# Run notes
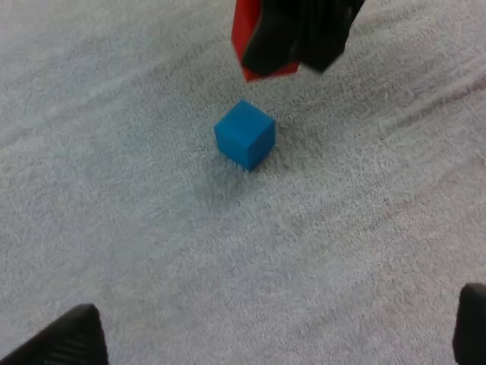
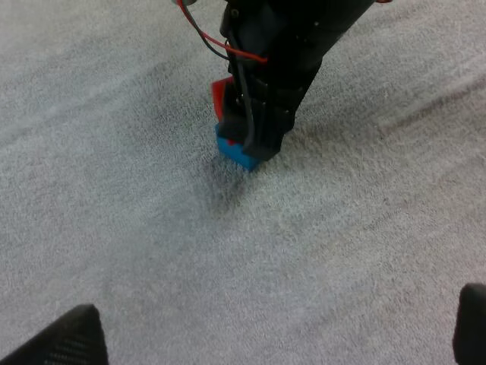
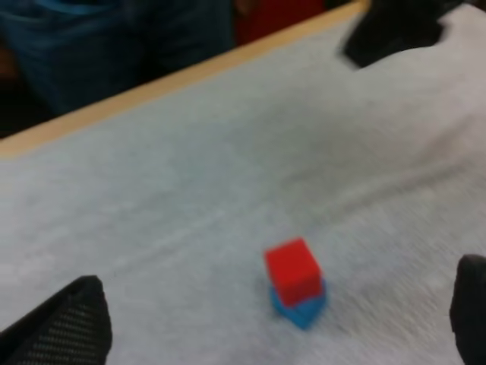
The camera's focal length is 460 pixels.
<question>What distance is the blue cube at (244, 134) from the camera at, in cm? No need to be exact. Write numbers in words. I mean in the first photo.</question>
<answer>Thirty-six centimetres.</answer>
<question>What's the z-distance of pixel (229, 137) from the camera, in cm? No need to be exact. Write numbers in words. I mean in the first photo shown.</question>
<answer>Thirty-six centimetres.</answer>
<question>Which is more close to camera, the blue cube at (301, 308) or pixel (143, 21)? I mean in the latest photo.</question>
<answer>The blue cube at (301, 308).</answer>
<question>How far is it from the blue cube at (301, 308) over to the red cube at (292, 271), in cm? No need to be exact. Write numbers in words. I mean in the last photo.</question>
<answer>Four centimetres.</answer>
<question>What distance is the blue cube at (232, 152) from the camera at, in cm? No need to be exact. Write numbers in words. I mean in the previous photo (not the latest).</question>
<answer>Thirty-eight centimetres.</answer>
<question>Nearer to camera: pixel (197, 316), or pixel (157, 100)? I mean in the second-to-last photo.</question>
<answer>Pixel (197, 316).</answer>
